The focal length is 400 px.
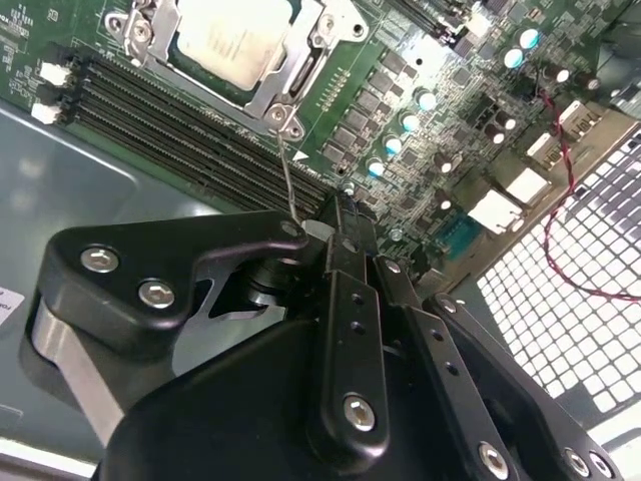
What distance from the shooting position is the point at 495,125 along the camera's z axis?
0.636 ft

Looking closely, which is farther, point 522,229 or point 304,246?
point 522,229

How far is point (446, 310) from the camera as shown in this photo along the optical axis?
112mm

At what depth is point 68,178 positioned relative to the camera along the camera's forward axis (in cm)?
20.4

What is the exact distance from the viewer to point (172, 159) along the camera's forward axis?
0.692 ft

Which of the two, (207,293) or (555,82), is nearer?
(207,293)

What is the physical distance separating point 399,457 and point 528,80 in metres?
0.180

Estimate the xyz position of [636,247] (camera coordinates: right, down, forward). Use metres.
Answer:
(0.116, 0.003, 0.143)

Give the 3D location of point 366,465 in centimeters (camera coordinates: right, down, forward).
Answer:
(0.7, 3.4, 5.9)

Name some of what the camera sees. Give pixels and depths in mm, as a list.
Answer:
- cpu locking lever [288,191]: 216 mm
- cpu cover [301,65]: 182 mm

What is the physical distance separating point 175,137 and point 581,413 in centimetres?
21.0

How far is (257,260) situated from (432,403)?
0.177ft

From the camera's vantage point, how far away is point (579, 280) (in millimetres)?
157

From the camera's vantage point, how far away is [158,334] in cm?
6.6

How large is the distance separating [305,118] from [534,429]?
162 mm

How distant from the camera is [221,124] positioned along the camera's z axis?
201 mm

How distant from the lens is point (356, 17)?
0.174 metres

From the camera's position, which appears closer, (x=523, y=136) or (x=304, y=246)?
(x=304, y=246)
